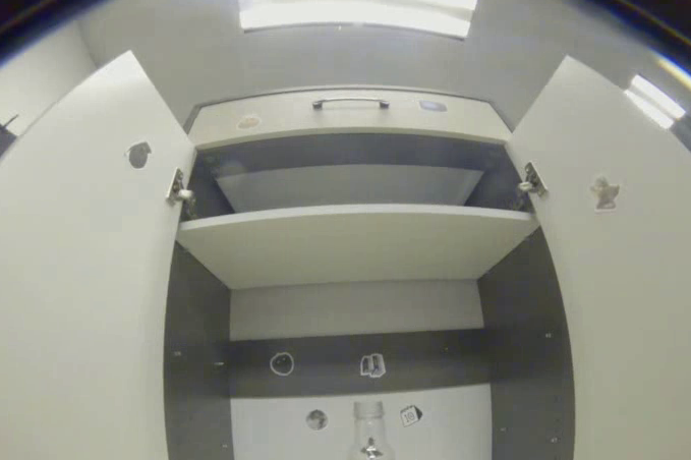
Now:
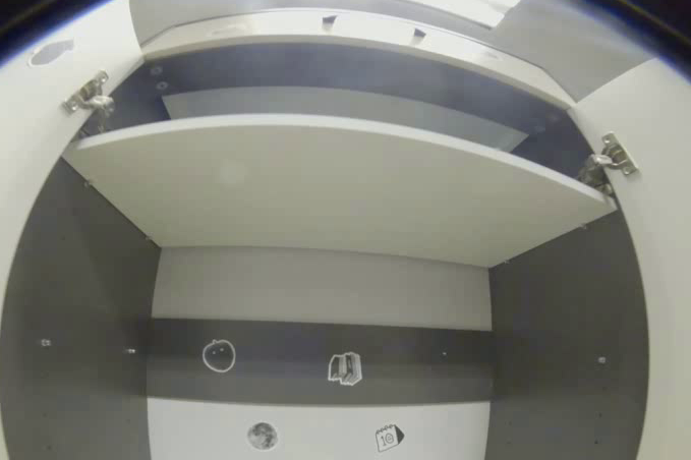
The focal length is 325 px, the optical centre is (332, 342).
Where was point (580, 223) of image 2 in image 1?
[523, 237]
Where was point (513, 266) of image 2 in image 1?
[491, 275]
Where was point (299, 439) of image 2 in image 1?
[344, 420]
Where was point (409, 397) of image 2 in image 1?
[424, 383]
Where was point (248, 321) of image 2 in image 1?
[301, 337]
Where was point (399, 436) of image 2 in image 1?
[418, 413]
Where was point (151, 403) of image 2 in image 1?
[233, 402]
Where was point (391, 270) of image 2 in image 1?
[399, 291]
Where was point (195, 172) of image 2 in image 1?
[256, 243]
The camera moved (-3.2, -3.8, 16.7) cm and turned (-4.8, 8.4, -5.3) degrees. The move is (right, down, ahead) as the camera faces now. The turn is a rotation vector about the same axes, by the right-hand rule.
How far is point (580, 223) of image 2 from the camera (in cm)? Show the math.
In image 1: (523, 237)
Lens distortion: too large to triangulate
Estimated depth ≈ 26.3 cm
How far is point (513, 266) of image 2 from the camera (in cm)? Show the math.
In image 1: (491, 275)
Lens distortion: too large to triangulate
Estimated depth ≈ 41.1 cm
